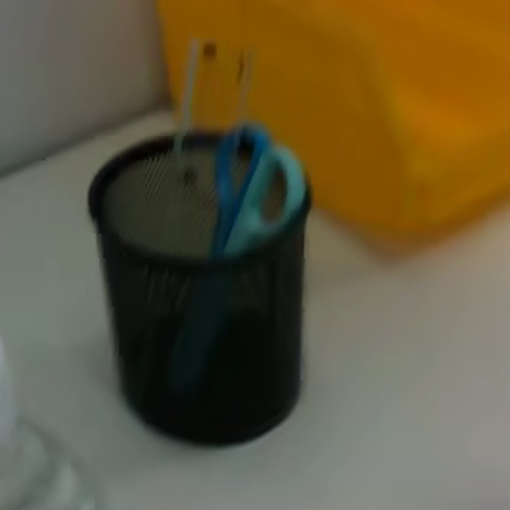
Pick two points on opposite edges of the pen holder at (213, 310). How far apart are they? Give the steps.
True span ~ 12.6 cm
Opposite edges: (187, 440), (202, 135)
Span in pixels = sqrt((202 - 187)**2 + (440 - 135)**2) = 305 px
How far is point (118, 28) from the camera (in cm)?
54.9
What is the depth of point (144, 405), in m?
0.378
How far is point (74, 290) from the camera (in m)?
0.480
